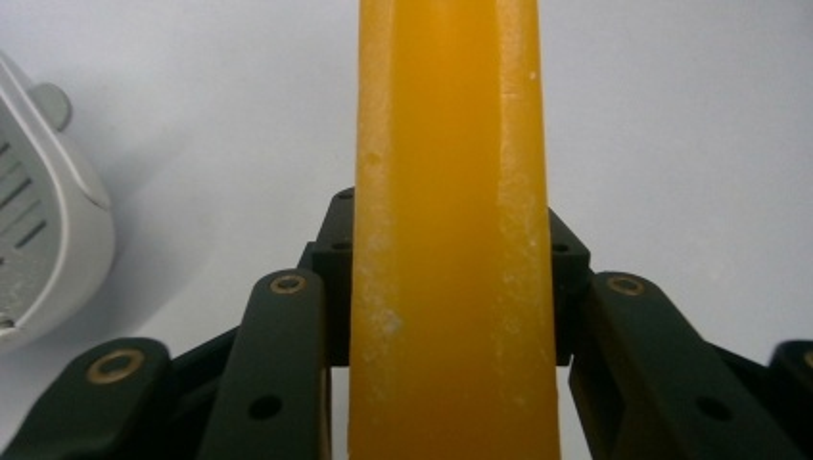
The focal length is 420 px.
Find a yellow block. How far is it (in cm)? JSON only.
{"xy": [453, 353], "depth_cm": 7.0}
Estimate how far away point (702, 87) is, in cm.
22.9
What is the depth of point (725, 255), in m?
0.210
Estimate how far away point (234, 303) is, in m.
0.185
